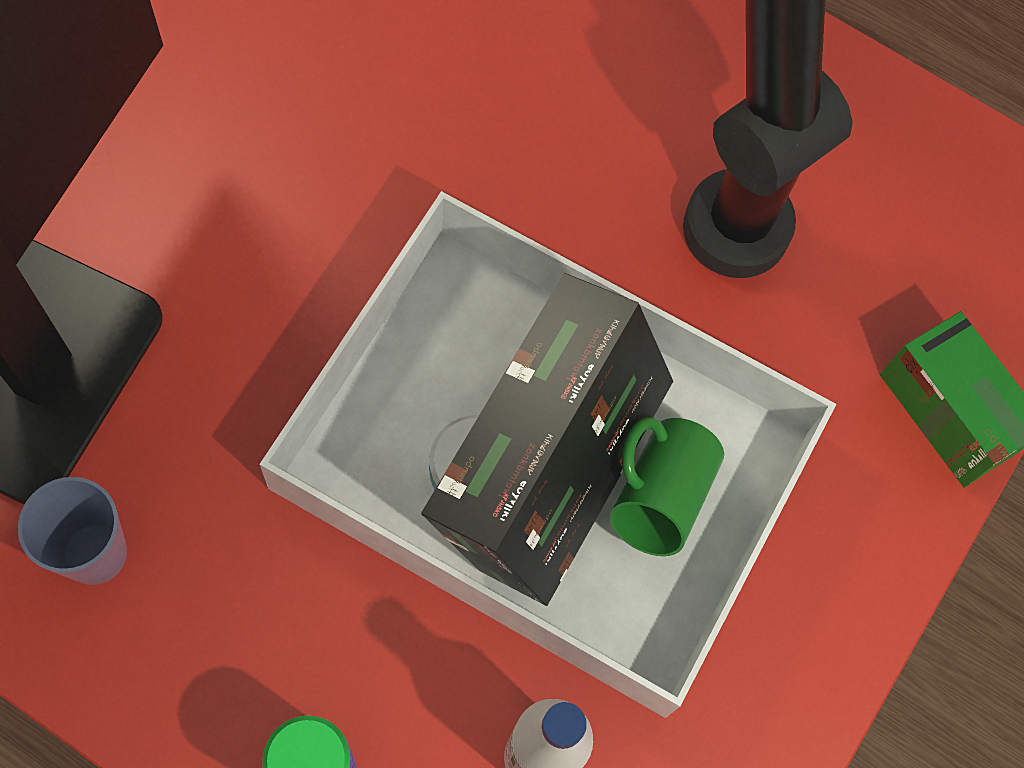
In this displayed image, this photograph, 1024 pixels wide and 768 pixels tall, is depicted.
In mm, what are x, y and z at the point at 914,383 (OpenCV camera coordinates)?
(363, 0, 1305)

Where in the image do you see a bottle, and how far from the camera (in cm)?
(550, 737), 99.9 cm

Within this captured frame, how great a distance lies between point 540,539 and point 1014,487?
125.1cm

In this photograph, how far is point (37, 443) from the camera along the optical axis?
1277mm

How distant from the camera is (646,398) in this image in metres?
1.24

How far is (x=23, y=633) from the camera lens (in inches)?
48.41

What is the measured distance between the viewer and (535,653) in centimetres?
124.9

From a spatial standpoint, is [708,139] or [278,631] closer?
[278,631]

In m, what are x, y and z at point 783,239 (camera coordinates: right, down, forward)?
(0.255, -0.136, 1.361)

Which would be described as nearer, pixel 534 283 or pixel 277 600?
pixel 277 600

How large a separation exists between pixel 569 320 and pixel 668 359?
0.701ft

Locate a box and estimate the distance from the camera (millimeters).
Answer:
(959, 397), 1271 millimeters

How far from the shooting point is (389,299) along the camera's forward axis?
1.32 metres

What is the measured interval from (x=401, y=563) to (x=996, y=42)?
1.67 m

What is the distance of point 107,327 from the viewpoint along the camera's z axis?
131.8 centimetres

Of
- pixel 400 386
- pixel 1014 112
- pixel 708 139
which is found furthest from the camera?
pixel 1014 112

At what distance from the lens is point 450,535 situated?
1.15m

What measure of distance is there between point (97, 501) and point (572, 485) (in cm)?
39.6

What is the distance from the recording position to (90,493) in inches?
47.01
